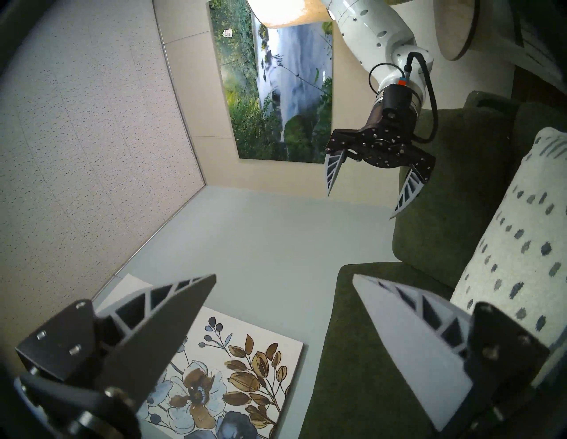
[INFO] more remote of the surface at (172, 58) and the surface at (416, 226): The surface at (172, 58)
[INFO] z offset the surface at (98, 263) from the surface at (384, 55): 0.95 m
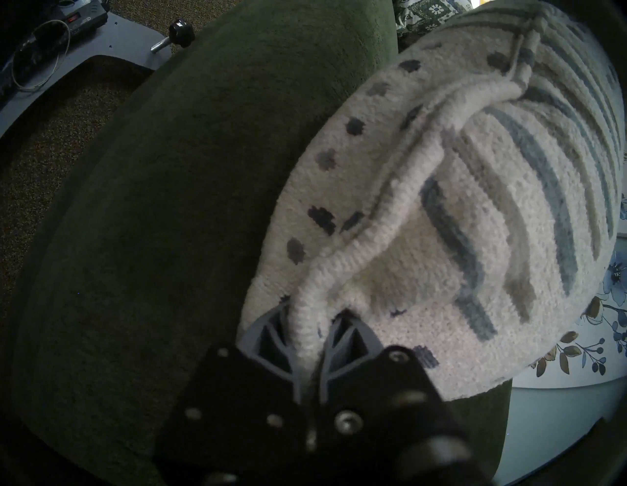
[INFO] more remote of the surface at (353, 346) and the surface at (361, 440): The surface at (353, 346)
[INFO] z offset the surface at (511, 433) from the surface at (114, 420): 0.57 m
